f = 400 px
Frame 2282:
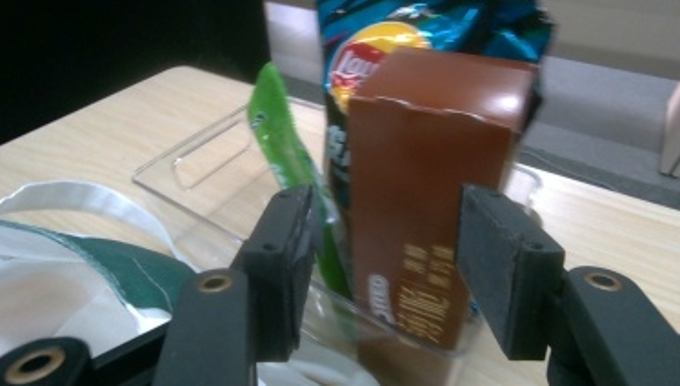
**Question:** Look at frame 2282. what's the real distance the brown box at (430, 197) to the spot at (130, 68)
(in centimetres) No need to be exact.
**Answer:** 139cm

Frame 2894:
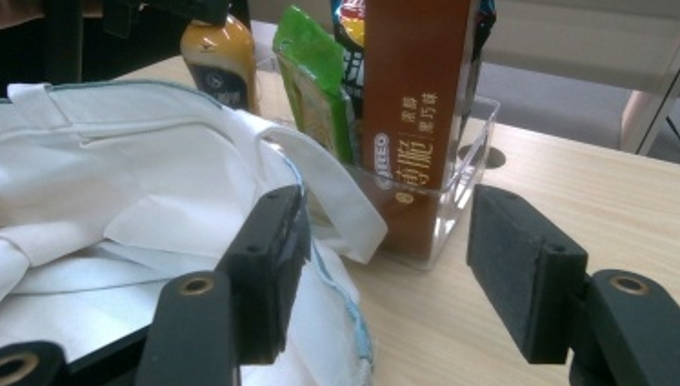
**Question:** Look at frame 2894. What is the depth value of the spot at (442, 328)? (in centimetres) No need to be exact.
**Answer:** 26cm

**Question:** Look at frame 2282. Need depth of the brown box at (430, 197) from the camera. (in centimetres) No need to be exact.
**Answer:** 14cm

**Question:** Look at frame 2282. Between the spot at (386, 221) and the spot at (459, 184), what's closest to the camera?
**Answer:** the spot at (459, 184)

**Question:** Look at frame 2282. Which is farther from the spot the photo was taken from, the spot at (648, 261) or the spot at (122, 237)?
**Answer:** the spot at (122, 237)

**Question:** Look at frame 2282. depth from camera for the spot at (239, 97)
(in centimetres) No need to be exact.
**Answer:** 54cm

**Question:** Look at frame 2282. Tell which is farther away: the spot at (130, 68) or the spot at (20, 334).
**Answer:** the spot at (130, 68)

